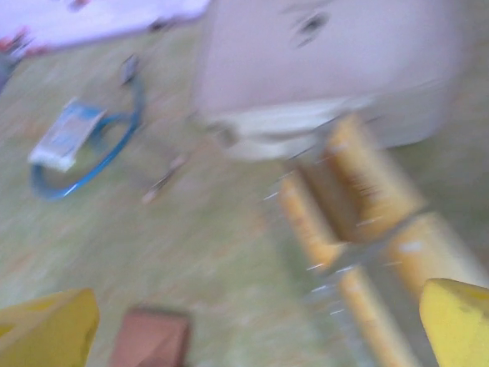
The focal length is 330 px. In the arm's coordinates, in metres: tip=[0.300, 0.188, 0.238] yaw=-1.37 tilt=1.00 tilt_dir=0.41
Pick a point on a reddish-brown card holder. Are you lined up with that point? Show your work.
Reddish-brown card holder: at (150, 339)
Spot straight below the gripper: (339, 340)
Gap right in the image ≈ -0.183 m
Gap up in the image ≈ 0.007 m
Image right, in the arm's axes = (cos(yaw), sin(yaw)) = (cos(-1.37), sin(-1.37)) = (0.199, -0.980)
Image up, in the arm's axes = (-sin(yaw), cos(yaw)) = (0.980, 0.199)
Move = gap right × image right + gap up × image up = -0.183 × (0.199, -0.980) + 0.007 × (0.980, 0.199) = (-0.030, 0.181) m
Target = tip + move = (0.300, 0.188) + (-0.030, 0.181) = (0.270, 0.369) m
Distance to move = √((-0.030)² + 0.181²) = 0.183 m
Lined up (within 0.02 m)? 0.183 ≥ 0.02, so no
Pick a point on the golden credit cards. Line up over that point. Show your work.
Golden credit cards: at (370, 181)
Spot straight below the gripper: (339, 340)
Gap right in the image ≈ 0.046 m
Gap up in the image ≈ 0.096 m
Image right, in the arm's axes = (cos(yaw), sin(yaw)) = (cos(-1.37), sin(-1.37)) = (0.199, -0.980)
Image up, in the arm's axes = (-sin(yaw), cos(yaw)) = (0.980, 0.199)
Move = gap right × image right + gap up × image up = 0.046 × (0.199, -0.980) + 0.096 × (0.980, 0.199) = (0.103, -0.026) m
Target = tip + move = (0.300, 0.188) + (0.103, -0.026) = (0.403, 0.162) m
Distance to move = √(0.103² + (-0.026)²) = 0.106 m
Lined up to begin with (within 0.02 m)? 0.106 ≥ 0.02, so no
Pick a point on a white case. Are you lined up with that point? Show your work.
White case: at (324, 55)
Spot straight below the gripper: (339, 340)
Gap right in the image ≈ 0.031 m, ignoring height (the point only appears left of the landing spot because of the viewpoint)
Gap up in the image ≈ 0.234 m
Image right, in the arm's axes = (cos(yaw), sin(yaw)) = (cos(-1.37), sin(-1.37)) = (0.199, -0.980)
Image up, in the arm's axes = (-sin(yaw), cos(yaw)) = (0.980, 0.199)
Move = gap right × image right + gap up × image up = 0.031 × (0.199, -0.980) + 0.234 × (0.980, 0.199) = (0.235, 0.016) m
Target = tip + move = (0.300, 0.188) + (0.235, 0.016) = (0.535, 0.204) m
Distance to move = √(0.235² + 0.016²) = 0.236 m
Lined up (within 0.02 m)? 0.236 ≥ 0.02, so no
